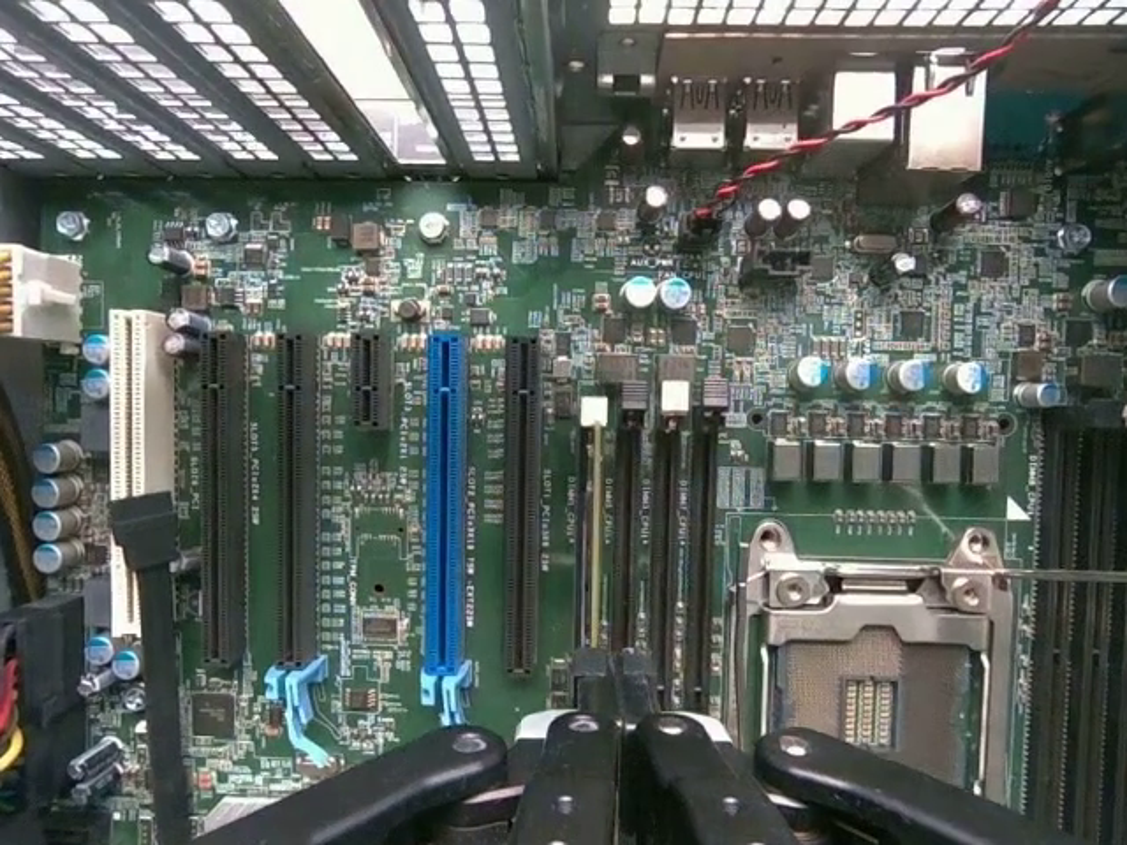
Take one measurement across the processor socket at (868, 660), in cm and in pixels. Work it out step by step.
True size ≈ 7.5 cm
Edges: (739, 656), (1012, 666)
Size in the image = √((1012 - 739)² + (666 - 656)²) = 273 px
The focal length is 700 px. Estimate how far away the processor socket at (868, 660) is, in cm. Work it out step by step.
Depth = focal length × true size / size in the image = 700 × 7.5 / 273 = 19.2 cm
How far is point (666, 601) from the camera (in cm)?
18.7
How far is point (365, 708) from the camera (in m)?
0.193
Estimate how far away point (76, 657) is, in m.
0.190
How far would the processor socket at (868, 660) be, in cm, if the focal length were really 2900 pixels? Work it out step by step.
Depth = focal length × true size / size in the image = 2900 × 7.5 / 273 = 79.7 cm
